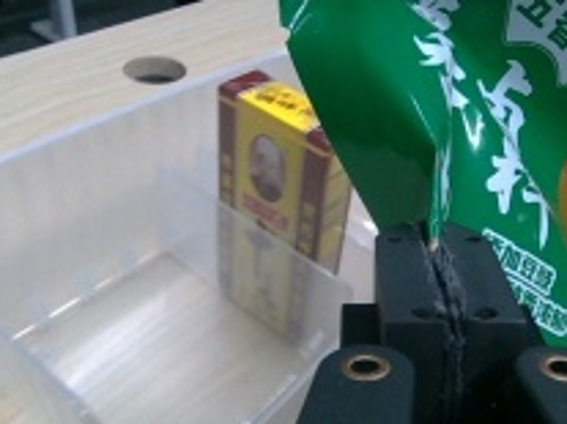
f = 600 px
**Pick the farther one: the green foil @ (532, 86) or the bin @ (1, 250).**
As for the green foil @ (532, 86) and the bin @ (1, 250), the farther away is the bin.

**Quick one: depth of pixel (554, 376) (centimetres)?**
Pixel (554, 376) appears at a camera distance of 6.5 centimetres.

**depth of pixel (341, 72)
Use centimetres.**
Pixel (341, 72) sits 12.9 centimetres from the camera.

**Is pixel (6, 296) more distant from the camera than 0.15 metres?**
yes

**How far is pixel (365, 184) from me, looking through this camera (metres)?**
Relative to the camera, pixel (365, 184) sits at a depth of 0.141 metres.

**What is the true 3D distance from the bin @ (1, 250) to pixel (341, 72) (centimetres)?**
Taking depth into account, the bin @ (1, 250) and pixel (341, 72) are 20.4 centimetres apart.

